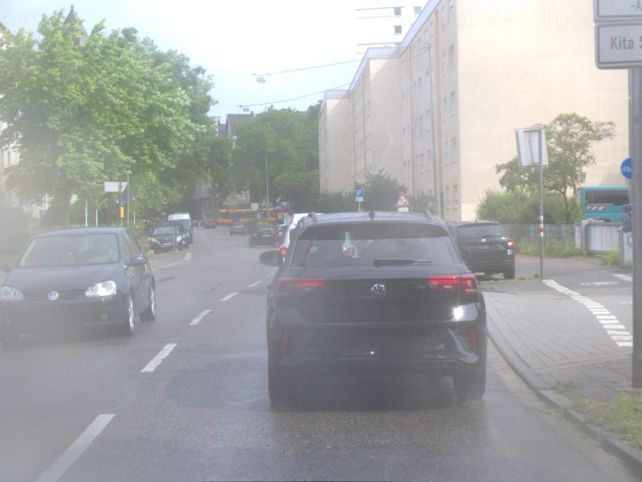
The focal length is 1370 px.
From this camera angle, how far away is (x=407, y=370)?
1042 cm

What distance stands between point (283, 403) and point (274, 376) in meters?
0.35

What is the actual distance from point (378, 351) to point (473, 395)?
0.81 m

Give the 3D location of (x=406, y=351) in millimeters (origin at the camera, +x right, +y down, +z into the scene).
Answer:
(640, 821, 10298)

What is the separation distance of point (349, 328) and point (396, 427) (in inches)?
32.2

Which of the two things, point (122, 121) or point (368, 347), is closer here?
point (368, 347)

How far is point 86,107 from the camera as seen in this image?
5959 cm

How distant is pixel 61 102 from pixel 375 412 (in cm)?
5110

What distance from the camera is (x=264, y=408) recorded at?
10.6 metres

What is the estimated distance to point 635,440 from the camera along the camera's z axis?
8.95m

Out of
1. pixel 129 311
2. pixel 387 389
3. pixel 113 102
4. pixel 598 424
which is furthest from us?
pixel 113 102

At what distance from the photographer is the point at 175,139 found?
62.6m

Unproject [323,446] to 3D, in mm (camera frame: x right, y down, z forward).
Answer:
(17, 1469, 9907)

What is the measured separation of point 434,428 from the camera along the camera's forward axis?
10294mm

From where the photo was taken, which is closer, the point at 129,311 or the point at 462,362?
the point at 462,362

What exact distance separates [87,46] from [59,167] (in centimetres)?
540

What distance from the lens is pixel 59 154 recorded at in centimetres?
5951

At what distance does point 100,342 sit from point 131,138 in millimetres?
45216

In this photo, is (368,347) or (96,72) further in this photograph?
(96,72)

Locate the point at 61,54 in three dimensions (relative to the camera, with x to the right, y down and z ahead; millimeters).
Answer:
(-11207, -7996, 59262)

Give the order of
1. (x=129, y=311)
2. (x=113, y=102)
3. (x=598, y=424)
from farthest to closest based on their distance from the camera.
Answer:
1. (x=113, y=102)
2. (x=129, y=311)
3. (x=598, y=424)

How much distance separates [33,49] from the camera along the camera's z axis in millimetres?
61297

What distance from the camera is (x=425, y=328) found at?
10.4 m
